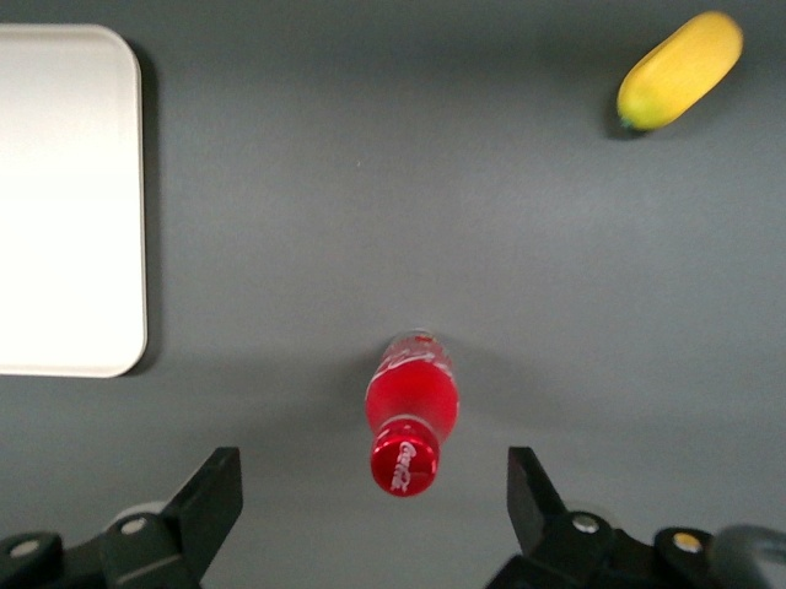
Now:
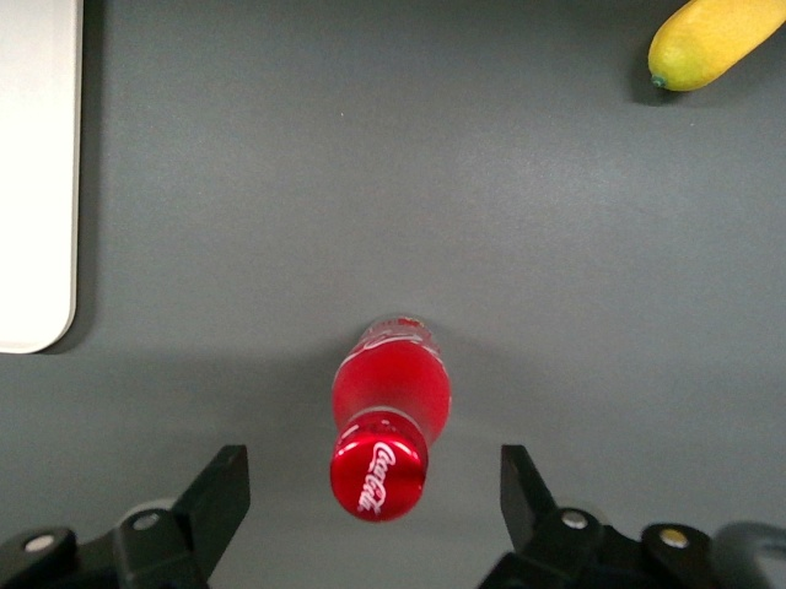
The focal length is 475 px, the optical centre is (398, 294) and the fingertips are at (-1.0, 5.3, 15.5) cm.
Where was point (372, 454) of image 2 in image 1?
[399, 449]
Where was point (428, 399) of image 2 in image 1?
[439, 407]
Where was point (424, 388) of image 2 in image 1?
[436, 398]
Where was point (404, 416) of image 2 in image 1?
[421, 422]
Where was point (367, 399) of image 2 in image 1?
[394, 409]
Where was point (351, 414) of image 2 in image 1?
[383, 420]
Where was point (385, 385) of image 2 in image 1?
[406, 398]
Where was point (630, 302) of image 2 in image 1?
[614, 310]
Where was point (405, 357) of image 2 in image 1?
[421, 374]
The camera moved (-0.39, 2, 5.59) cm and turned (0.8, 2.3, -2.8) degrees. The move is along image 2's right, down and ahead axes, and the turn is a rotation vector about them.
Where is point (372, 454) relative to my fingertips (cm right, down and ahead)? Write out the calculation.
In image 1: (399, 449)
Lens distortion: small
With the camera's turn undone = (399, 449) rotated by (-0.8, -2.3, 2.8) degrees = (372, 456)
Shift in y = 456 - 454 = 2 px, too small to triangulate
Depth by eye ≈ 13.0 cm
Right of the camera = (x - centre x) · depth / focal length = (372 - 398) · 13.0 / 475 = -0.7 cm
Down from the camera = (y - centre y) · depth / focal length = (454 - 294) · 13.0 / 475 = 4.4 cm
From the fingertips = (right, down, depth) - fingertips = (-0.7, 4.4, 13.0) - (-1.0, 5.3, 15.5) = (0.3, -0.9, -2.5) cm
Between the fingers? maybe
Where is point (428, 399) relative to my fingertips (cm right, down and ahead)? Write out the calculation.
In image 1: (439, 407)
Lens distortion: small
With the camera's turn undone = (439, 407) rotated by (-0.8, -2.3, 2.8) degrees = (414, 415)
Shift in y = 415 - 399 = 16 px
Pixels from centre = 415 - 294 = 121 px
Depth = (focal length · move down - pixels from centre · move ahead) / shift = (475 · 2 - 121 · 5.59) / 16 = (950 - 676.39) / 16 = 273.61 / 16 = 17.1 cm
Right of the camera = (x - centre x) · depth / focal length = (428 - 398) · 17.1 / 475 = 1.1 cm
Down from the camera = (y - centre y) · depth / focal length = (399 - 294) · 17.1 / 475 = 3.8 cm
From the fingertips = (right, down, depth) - fingertips = (1.1, 3.8, 17.1) - (-1.0, 5.3, 15.5) = (2.1, -1.5, 1.6) cm
Between the fingers? no
